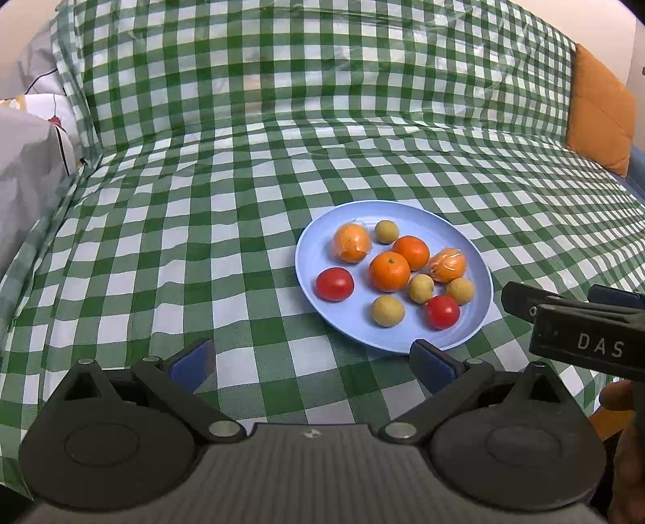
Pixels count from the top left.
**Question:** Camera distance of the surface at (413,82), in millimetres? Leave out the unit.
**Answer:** 567

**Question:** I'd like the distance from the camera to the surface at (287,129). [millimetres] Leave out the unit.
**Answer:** 519

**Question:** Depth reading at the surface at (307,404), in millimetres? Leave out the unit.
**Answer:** 210

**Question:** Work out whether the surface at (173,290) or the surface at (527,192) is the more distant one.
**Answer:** surface at (527,192)

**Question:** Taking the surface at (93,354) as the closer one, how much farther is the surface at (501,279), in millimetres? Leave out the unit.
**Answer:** 93

